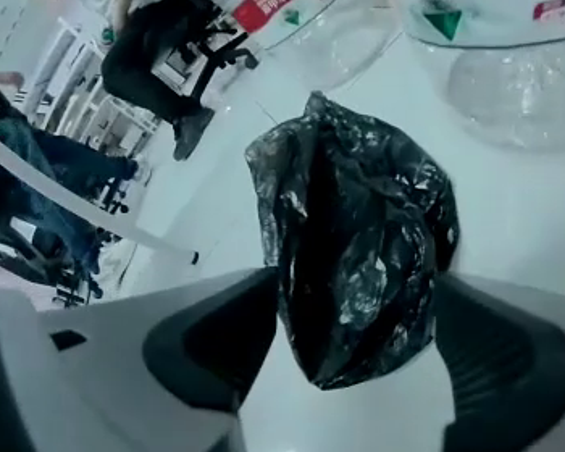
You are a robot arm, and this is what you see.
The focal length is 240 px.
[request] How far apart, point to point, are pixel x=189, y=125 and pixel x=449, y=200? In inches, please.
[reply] Roughly 43.5 in in a straight line.
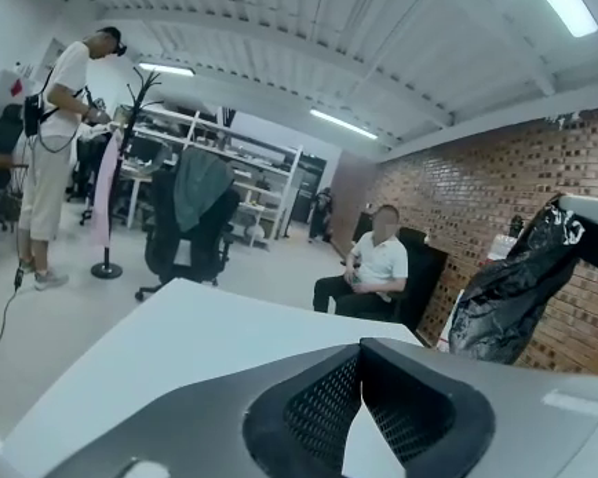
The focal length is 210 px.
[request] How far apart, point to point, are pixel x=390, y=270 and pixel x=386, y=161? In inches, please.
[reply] Roughly 124.0 in in a straight line.
